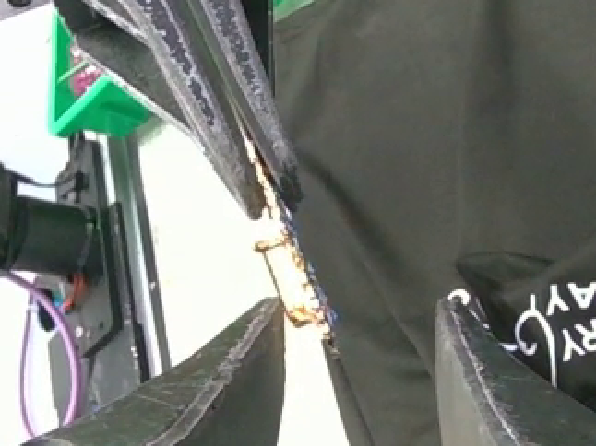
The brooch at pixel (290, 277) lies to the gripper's left.
